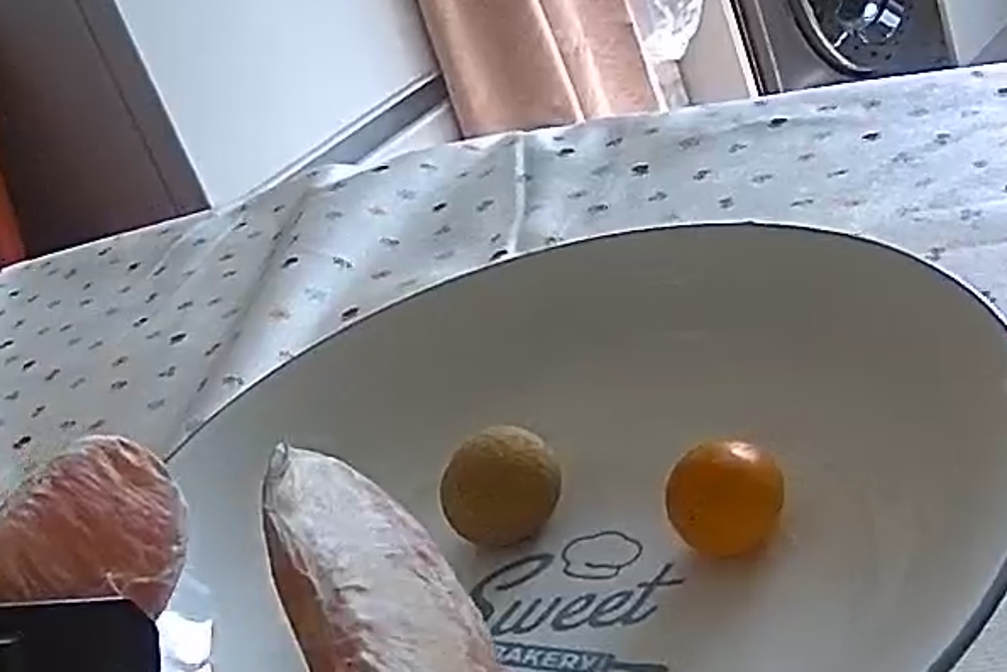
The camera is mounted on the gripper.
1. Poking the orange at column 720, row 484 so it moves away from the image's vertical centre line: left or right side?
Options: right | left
left
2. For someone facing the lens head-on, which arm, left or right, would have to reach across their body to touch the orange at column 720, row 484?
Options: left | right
right
